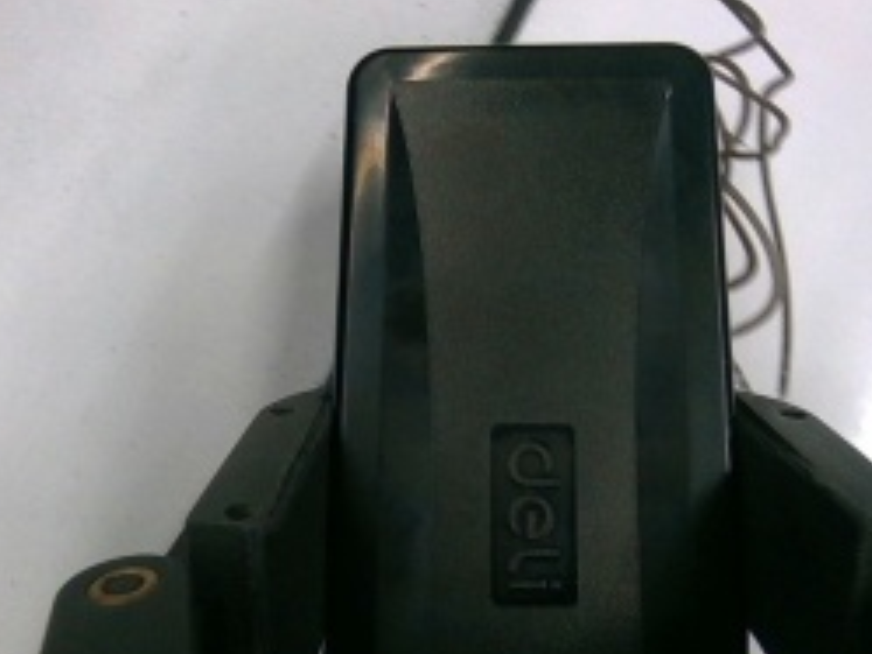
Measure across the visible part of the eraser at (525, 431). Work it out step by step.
Physical size: about 4.2 cm
Endpoints: (337, 431), (726, 431)
Size in pixels = 726 - 337 = 389 px
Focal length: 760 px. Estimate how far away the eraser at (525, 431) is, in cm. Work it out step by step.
Depth = focal length * physical size / size in pixels = 760 * 4.2 / 389 = 8.2 cm
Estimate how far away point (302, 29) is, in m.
0.143
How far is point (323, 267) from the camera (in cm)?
13.3
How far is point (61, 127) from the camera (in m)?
0.142
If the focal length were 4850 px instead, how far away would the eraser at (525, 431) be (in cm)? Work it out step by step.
Depth = focal length * physical size / size in pixels = 4850 * 4.2 / 389 = 52.4 cm
